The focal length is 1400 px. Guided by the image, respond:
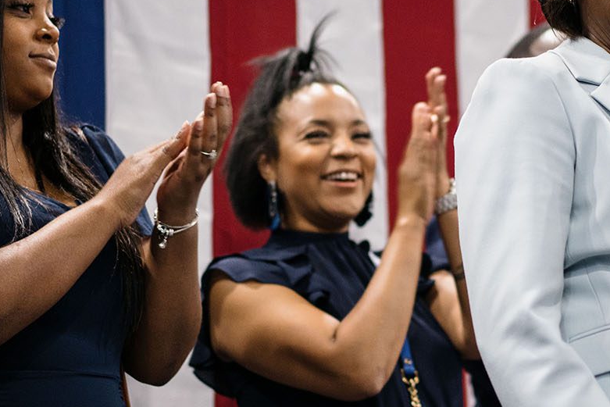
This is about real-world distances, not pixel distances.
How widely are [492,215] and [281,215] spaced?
1673 mm

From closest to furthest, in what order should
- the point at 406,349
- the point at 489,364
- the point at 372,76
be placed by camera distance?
the point at 489,364 → the point at 406,349 → the point at 372,76

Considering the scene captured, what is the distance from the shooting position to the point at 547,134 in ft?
5.60

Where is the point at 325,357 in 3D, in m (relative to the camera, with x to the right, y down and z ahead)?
(0.04, 0.31, 2.79)

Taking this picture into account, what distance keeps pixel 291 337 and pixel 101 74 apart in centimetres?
83

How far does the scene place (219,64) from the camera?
351cm

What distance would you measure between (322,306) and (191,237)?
2.14ft

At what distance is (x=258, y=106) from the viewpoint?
3.40 meters

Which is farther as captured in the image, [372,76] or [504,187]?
[372,76]

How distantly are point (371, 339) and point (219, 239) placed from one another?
743 millimetres

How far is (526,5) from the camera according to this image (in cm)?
425

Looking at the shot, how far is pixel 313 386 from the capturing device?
9.29ft

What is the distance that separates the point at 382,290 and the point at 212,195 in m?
0.68

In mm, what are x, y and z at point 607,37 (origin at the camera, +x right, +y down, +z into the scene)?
(412, -226, 1901)

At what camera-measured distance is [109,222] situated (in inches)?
86.6

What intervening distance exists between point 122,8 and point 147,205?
22.4 inches

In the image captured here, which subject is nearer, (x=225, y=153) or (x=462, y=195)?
(x=462, y=195)

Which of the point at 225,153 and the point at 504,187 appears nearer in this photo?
the point at 504,187

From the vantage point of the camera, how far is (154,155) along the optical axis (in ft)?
7.68

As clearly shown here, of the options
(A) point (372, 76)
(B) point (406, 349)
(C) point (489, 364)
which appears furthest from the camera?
(A) point (372, 76)

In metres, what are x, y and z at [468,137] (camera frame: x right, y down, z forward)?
(0.21, -0.08, 1.79)

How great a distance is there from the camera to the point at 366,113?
12.5 ft

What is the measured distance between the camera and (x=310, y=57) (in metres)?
3.48
